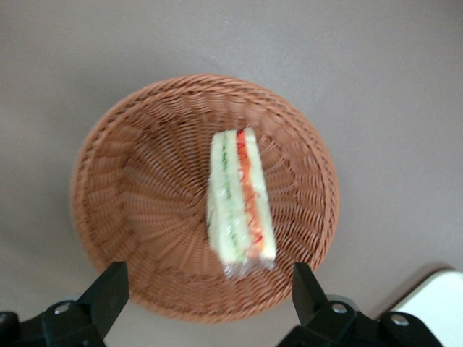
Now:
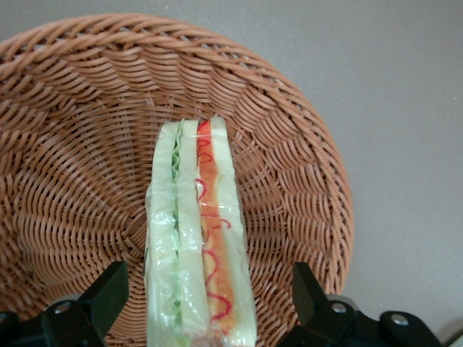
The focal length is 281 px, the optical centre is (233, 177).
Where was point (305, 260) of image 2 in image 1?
[309, 220]
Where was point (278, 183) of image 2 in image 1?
[290, 169]
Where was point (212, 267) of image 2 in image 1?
[250, 218]
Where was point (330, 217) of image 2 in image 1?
[323, 191]
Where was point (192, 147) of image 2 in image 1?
[234, 149]
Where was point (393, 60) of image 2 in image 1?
[370, 80]
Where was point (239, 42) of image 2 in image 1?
[261, 76]
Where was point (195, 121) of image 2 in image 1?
[234, 131]
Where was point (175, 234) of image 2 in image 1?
[229, 201]
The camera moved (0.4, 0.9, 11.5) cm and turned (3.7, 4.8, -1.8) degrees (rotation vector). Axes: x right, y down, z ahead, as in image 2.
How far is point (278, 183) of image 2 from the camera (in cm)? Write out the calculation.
In image 1: (290, 169)
Lens distortion: small
With the camera's turn undone = (290, 169) rotated by (-3.7, -4.8, 1.8) degrees = (266, 189)
Disparity in x = 266 − 278 = -12 px
Pixels from centre = 266 − 233 = 33 px
Depth = (focal length × move right − pixels from centre × move ahead) ÷ disparity = (281 × 0.4 − 33 × 11.5) ÷ (-12) = (112.4 − 379.5) ÷ (-12) = -267.1 ÷ (-12) = 22.3 cm
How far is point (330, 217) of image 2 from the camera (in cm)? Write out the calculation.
In image 1: (323, 191)
Lens distortion: small
With the camera's turn undone = (323, 191) rotated by (-3.7, -4.8, 1.8) degrees = (297, 211)
Disparity in x = 297 − 330 = -33 px
Pixels from centre = 297 − 233 = 64 px
Depth = (focal length × move right − pixels from centre × move ahead) ÷ disparity = (281 × 0.4 − 64 × 11.5) ÷ (-33) = (112.4 − 736) ÷ (-33) = -623.6 ÷ (-33) = 18.9 cm
